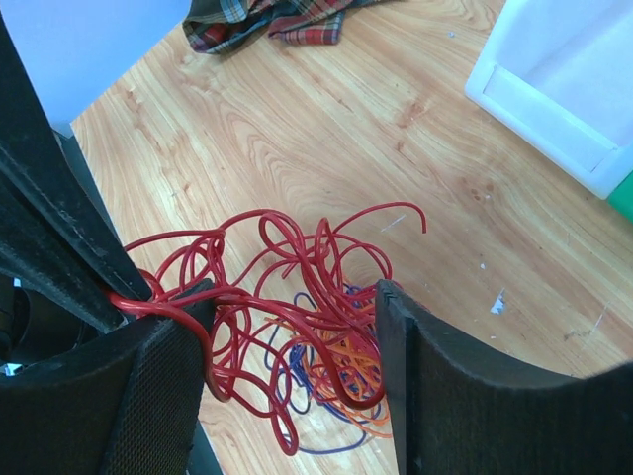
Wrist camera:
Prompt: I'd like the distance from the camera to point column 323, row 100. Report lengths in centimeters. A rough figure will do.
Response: 39 centimeters.

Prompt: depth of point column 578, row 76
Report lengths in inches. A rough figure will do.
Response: 12 inches.

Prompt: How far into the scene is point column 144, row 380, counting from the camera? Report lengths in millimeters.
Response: 83 millimeters.

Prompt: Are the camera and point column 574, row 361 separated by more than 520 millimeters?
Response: No.

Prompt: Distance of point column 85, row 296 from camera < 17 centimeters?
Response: Yes.

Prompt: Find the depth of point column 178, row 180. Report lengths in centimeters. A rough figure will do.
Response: 42 centimeters.

